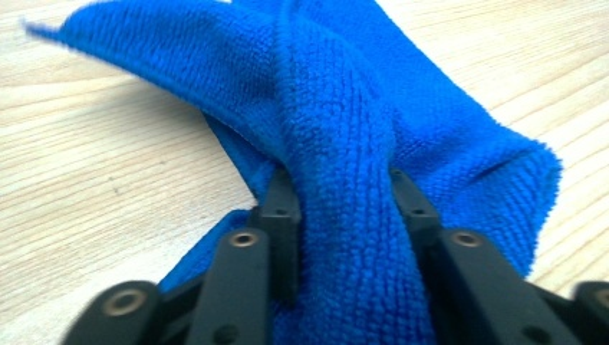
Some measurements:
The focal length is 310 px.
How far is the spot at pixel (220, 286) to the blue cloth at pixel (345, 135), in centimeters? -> roughly 4.7 cm
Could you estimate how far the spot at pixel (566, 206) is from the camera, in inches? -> Maybe 4.9 in.
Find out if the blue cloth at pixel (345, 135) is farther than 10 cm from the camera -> no
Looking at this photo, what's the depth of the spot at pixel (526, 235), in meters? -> I'd say 0.082 m.
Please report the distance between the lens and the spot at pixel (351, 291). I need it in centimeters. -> Roughly 6.6 cm.
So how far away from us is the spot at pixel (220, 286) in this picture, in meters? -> That's 0.055 m.
